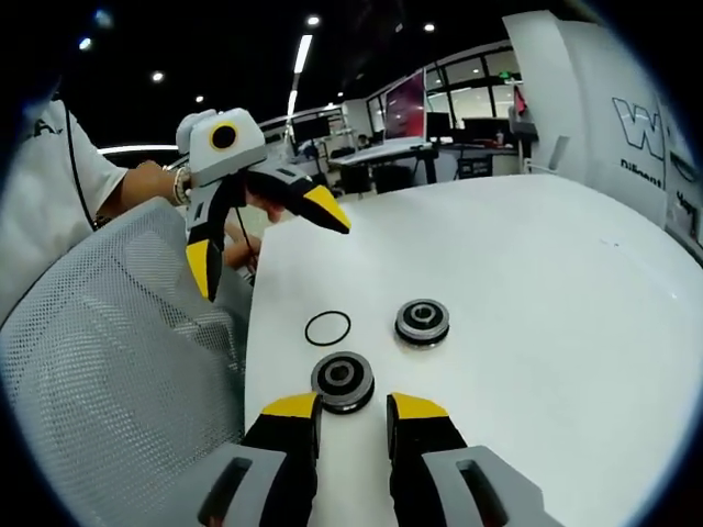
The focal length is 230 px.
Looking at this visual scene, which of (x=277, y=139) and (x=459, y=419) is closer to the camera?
(x=459, y=419)

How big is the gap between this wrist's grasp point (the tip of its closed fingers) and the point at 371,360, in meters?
0.04

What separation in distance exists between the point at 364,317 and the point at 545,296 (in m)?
0.18

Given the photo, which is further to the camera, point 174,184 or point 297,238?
point 297,238

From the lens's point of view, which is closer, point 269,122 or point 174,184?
point 174,184

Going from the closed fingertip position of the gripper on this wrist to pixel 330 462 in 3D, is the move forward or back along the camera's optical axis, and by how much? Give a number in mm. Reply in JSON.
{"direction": "back", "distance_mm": 20}

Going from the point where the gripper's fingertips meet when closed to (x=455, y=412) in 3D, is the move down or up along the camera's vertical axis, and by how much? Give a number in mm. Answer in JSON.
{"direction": "down", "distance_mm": 23}

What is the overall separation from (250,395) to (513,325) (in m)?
0.22

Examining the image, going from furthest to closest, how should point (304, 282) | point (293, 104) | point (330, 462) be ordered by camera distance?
1. point (293, 104)
2. point (304, 282)
3. point (330, 462)

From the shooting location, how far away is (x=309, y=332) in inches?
8.10

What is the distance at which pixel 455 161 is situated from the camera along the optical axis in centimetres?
154.4

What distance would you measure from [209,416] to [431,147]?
28.16 inches

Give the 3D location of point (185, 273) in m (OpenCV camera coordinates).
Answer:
(-0.192, -0.003, 0.214)

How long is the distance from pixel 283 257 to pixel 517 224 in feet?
1.24

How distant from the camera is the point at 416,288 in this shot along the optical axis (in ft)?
0.74

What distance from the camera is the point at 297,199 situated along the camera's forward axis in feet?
0.60

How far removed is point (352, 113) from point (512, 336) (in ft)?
16.90

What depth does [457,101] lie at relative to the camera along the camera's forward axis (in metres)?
2.47

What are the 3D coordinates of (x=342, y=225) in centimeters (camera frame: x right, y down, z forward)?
(-1.0, -3.9, 17.5)

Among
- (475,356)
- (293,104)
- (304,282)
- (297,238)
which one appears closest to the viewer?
(475,356)

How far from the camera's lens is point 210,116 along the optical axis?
0.508 feet

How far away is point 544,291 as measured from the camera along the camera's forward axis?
0.580 ft

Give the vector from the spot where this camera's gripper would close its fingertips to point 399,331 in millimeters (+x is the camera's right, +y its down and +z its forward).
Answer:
(30, -20, 49)

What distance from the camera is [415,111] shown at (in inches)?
20.05

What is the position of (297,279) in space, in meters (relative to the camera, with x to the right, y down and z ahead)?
(-0.073, 0.004, 0.288)

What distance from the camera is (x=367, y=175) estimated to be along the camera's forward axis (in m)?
2.83

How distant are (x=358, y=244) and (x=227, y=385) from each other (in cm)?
25.0
